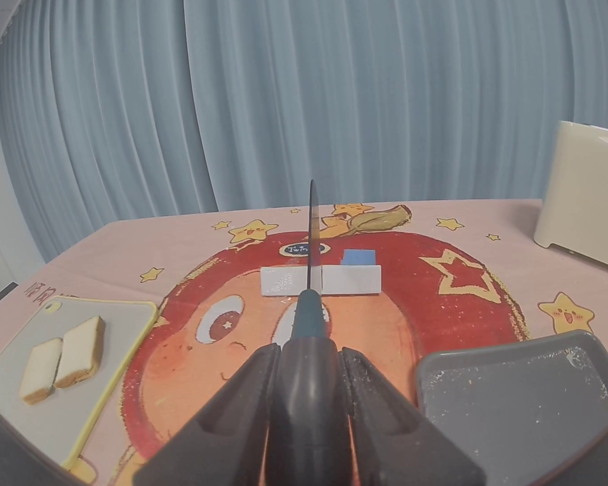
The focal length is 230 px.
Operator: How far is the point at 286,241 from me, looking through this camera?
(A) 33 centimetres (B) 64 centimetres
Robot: A
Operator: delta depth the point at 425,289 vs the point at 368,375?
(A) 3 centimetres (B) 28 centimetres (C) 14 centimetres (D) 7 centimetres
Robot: C
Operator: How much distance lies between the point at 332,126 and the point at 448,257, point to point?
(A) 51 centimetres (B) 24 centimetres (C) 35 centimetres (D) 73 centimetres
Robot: D
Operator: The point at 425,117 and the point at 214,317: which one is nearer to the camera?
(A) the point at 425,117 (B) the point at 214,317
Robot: B
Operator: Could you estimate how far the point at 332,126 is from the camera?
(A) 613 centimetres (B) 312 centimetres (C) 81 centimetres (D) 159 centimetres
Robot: C
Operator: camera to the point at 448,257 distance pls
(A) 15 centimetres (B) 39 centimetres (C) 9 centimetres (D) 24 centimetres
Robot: D
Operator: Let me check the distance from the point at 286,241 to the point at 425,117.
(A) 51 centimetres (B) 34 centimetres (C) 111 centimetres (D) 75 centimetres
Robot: D
